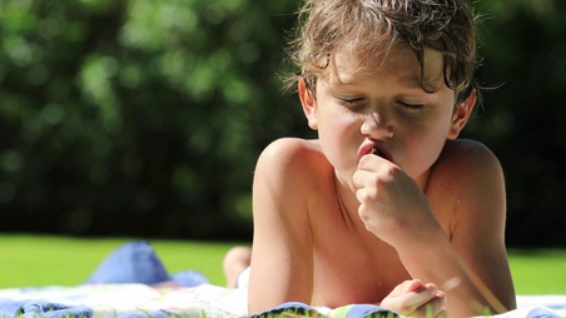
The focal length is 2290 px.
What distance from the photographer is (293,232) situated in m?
6.03

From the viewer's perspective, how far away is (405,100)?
18.6 feet

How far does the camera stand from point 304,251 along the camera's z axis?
19.8 feet

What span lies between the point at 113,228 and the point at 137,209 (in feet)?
1.06

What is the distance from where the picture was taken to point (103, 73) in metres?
21.3

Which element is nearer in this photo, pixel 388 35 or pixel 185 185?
pixel 388 35

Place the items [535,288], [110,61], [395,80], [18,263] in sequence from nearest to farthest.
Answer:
1. [395,80]
2. [535,288]
3. [18,263]
4. [110,61]

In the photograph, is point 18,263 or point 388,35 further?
point 18,263

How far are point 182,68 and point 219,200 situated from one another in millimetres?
2875

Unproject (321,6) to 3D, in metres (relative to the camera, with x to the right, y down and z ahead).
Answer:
(0.10, -0.41, 6.20)

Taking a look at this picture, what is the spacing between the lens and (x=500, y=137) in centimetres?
2291

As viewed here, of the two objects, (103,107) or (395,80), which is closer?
(395,80)

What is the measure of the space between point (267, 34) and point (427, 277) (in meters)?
15.9

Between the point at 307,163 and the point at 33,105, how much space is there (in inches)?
667

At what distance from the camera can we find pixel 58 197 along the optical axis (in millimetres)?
23934

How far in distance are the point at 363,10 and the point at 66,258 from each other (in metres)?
10.3

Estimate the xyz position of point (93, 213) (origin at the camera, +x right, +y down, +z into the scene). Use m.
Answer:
(-1.98, 0.57, 23.83)

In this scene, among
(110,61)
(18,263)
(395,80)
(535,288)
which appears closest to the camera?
(395,80)

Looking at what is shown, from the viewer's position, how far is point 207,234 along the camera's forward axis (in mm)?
23970

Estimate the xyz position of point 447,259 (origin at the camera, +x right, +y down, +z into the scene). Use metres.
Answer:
(0.40, 0.24, 5.56)

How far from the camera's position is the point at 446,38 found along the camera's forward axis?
5.86m

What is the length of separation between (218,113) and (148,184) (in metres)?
2.37

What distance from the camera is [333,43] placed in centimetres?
589
